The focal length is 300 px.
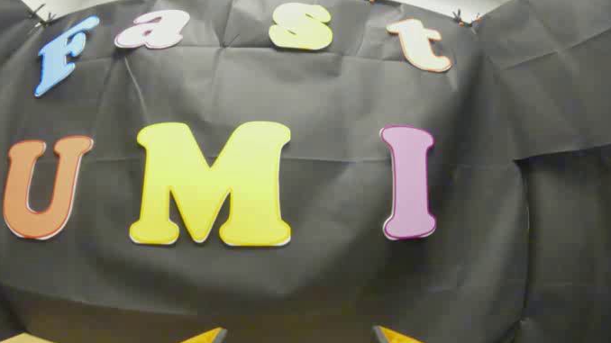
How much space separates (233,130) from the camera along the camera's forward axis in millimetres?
633

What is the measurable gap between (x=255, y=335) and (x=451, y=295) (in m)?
0.538

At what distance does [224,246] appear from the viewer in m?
0.568

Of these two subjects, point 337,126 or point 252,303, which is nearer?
point 252,303

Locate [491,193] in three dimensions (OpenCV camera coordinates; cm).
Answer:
(53.8, 5.0, 71.0)

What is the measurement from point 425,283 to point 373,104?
0.543 meters

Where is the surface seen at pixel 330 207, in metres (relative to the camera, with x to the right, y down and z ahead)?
(0.054, 0.088, 0.622)

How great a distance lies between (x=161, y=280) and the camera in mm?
524

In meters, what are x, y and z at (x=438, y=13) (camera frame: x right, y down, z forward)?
(0.514, -0.735, 0.890)

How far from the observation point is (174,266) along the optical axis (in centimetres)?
53.6

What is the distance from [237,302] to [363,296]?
0.293m

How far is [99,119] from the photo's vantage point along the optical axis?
586 mm

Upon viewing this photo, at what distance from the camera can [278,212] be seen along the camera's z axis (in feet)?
1.969

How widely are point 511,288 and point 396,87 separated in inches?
30.05

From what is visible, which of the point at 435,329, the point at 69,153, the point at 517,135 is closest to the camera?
the point at 69,153

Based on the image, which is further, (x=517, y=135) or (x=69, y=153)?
(x=517, y=135)

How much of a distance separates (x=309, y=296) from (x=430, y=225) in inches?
13.79

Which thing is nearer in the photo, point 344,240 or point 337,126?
point 344,240

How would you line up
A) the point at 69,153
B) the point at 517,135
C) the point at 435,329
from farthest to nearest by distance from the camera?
the point at 517,135 → the point at 435,329 → the point at 69,153

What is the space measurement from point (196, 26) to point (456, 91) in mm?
782

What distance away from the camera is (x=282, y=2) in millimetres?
779

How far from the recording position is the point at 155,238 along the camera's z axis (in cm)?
54.3

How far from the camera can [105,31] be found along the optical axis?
0.649 m
